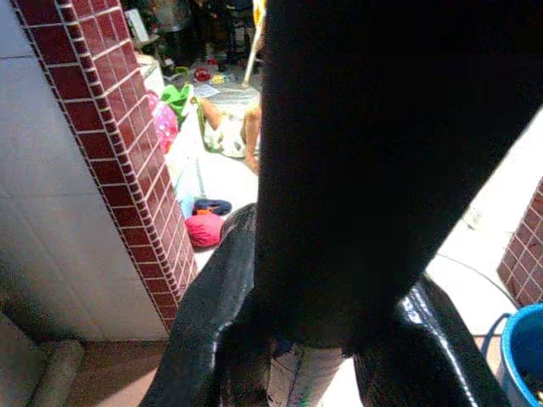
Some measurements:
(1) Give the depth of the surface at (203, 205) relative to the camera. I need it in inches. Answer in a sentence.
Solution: It's about 49.8 inches away.
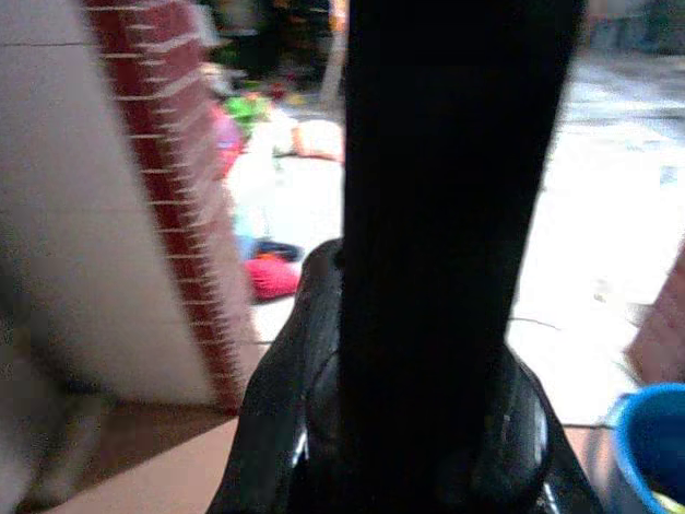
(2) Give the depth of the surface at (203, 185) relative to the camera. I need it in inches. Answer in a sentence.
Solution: It's about 27.5 inches away.
